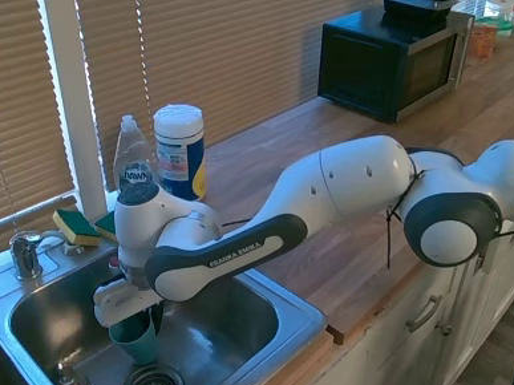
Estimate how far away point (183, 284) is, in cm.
79.1
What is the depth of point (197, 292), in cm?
80.5
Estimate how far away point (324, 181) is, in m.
0.752
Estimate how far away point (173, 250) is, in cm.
79.8
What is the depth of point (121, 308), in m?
0.954
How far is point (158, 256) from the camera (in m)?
0.796
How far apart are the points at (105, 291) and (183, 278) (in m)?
0.208
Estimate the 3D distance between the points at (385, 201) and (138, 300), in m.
0.480
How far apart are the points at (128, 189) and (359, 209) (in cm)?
37.1
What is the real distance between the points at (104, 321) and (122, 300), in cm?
4.8
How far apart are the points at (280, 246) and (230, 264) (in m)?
0.079
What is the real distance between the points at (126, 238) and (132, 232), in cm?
1.7
